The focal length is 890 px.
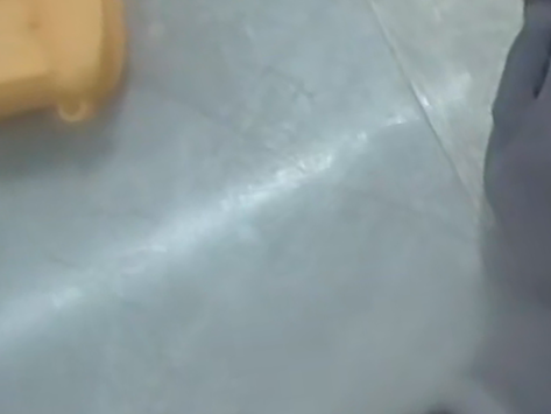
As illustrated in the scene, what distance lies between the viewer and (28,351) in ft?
0.965

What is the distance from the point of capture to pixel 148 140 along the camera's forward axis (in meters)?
0.289

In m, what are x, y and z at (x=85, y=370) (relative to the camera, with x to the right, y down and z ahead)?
(-0.059, 0.051, 0.291)

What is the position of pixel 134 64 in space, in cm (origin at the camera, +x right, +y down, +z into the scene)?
(-4.4, -4.5, 28.7)

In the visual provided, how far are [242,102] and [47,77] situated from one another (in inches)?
2.34

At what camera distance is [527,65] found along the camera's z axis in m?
0.257

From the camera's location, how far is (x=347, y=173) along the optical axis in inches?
11.10

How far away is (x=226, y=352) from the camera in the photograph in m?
0.289

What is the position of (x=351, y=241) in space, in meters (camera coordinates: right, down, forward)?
(0.025, 0.011, 0.283)

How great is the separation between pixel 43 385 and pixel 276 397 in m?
0.073

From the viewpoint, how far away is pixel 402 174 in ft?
0.918

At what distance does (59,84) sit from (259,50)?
62mm

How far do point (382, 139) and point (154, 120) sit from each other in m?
0.073

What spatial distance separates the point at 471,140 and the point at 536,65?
0.033 metres

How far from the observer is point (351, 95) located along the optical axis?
0.280 m

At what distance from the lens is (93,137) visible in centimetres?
29.1

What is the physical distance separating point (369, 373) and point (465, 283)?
0.136ft

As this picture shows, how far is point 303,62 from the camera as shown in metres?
0.283
